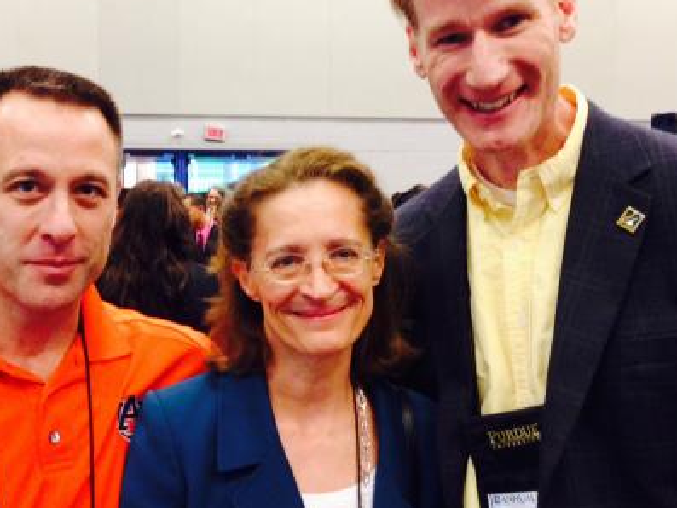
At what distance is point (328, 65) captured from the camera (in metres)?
11.1

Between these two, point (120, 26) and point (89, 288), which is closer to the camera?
point (89, 288)

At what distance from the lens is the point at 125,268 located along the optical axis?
4.07m

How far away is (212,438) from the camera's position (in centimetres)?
178

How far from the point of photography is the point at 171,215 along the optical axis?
13.5 feet

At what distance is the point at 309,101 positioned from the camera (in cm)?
1107

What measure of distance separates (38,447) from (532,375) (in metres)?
0.97

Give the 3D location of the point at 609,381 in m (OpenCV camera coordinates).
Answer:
(0.48, 0.23, 1.58)

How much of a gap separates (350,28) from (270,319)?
32.0 feet

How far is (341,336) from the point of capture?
1.80 metres

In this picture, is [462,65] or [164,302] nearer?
[462,65]

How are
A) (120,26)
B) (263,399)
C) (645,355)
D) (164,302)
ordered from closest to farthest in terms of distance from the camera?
(645,355) → (263,399) → (164,302) → (120,26)

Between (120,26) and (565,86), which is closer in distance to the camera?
(565,86)

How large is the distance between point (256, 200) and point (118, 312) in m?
0.49

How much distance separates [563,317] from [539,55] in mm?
485

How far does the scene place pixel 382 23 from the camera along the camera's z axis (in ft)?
36.7

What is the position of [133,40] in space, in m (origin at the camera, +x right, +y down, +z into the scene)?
(-2.55, -2.67, 10.49)

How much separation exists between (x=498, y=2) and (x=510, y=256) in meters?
0.50

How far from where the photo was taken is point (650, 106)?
11952mm

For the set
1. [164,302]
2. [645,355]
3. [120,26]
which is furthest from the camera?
[120,26]

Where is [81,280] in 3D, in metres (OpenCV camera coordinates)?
(-0.52, 0.05, 1.70)

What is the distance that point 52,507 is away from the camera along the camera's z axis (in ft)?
5.38

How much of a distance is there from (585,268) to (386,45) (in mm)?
10012
